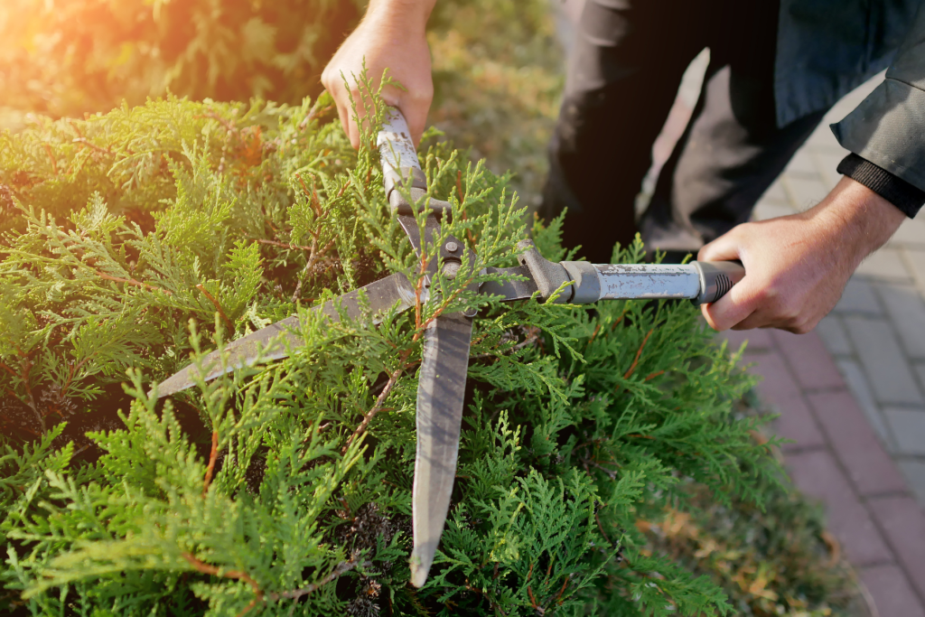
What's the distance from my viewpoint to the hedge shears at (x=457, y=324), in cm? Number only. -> 48.2
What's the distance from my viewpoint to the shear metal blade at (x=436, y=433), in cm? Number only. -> 45.2
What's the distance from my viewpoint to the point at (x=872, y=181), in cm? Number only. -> 61.6
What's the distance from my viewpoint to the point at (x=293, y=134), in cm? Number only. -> 65.2
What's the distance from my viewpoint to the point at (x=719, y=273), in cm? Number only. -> 60.5
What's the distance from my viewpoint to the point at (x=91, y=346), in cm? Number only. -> 48.8
